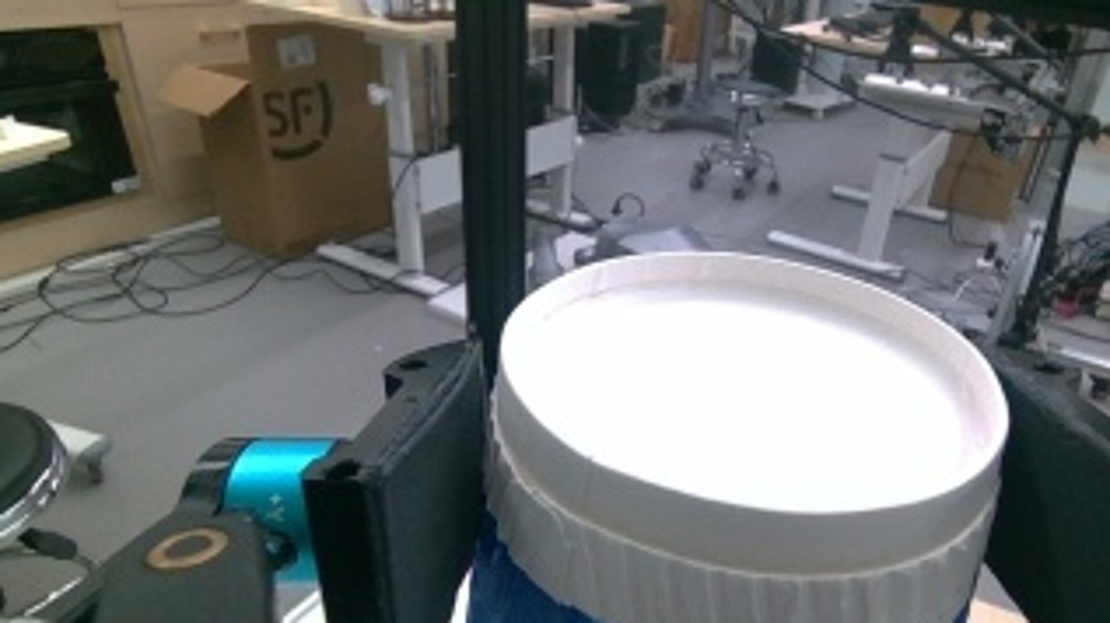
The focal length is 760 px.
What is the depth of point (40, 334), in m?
1.82
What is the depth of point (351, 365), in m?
1.83
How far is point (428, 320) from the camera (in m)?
2.05
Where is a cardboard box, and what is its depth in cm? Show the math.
Pixel: (292, 124)
Endpoints: (254, 30), (324, 239)
Size in the image = sqrt((324 - 254)^2 + (239 - 30)^2) = 220 px
Physical size: about 60.3 cm
Depth = focal length * physical size / size in the image = 760 * 60.3 / 220 = 208.3 cm
